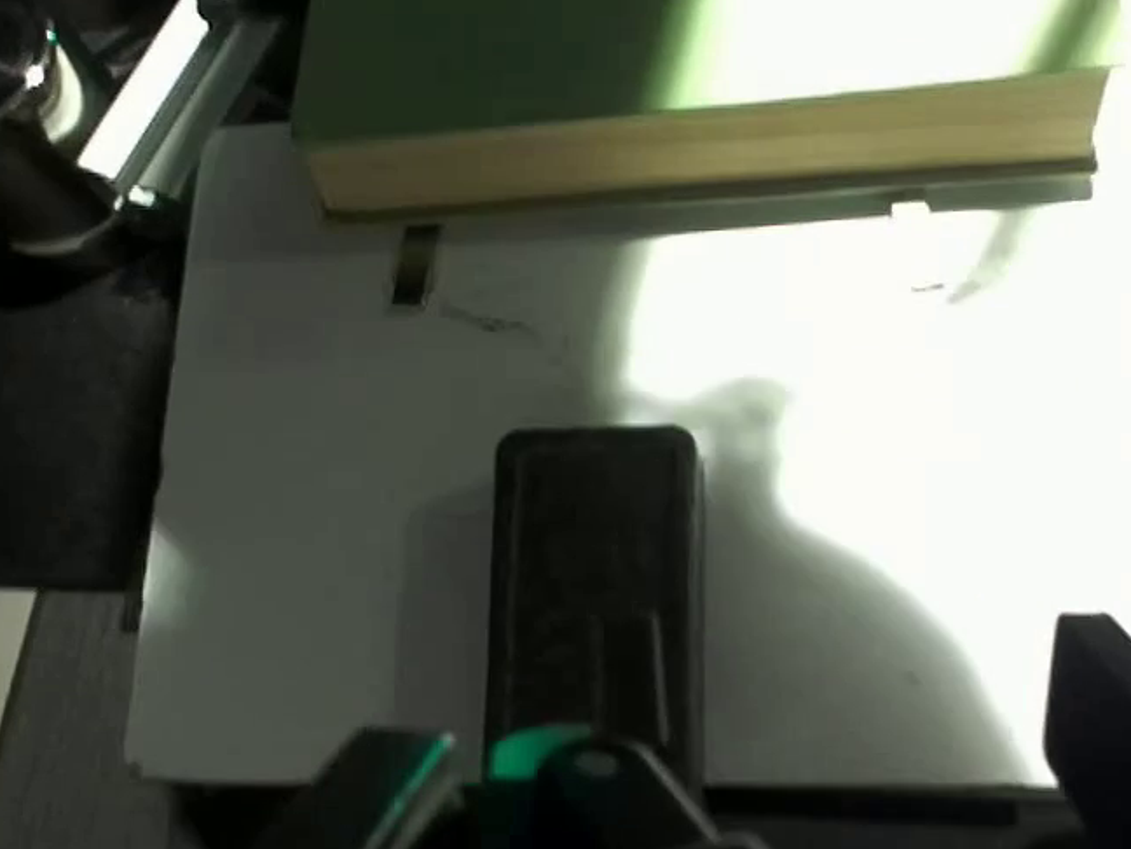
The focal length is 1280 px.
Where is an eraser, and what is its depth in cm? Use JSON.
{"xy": [596, 533], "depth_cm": 31.0}
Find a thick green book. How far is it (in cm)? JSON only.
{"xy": [716, 149], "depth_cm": 34.2}
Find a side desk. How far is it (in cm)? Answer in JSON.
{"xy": [297, 455], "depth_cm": 35.9}
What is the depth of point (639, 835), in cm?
10.8
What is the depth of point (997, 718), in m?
0.31
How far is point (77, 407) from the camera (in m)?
0.43
